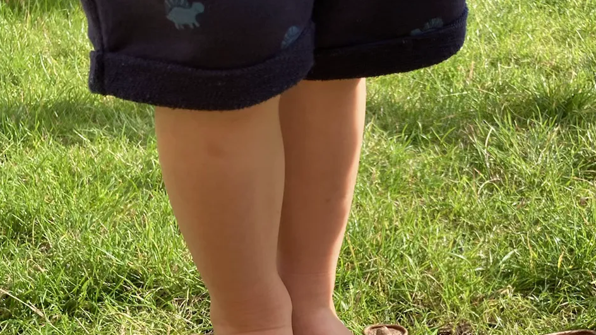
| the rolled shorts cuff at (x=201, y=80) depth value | 69 centimeters |
